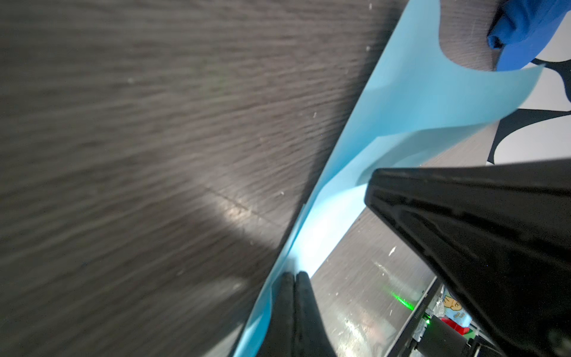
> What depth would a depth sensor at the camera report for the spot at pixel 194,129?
5.3 cm.
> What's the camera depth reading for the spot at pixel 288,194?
8.2 cm.
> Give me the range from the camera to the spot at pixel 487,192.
6.1 cm.
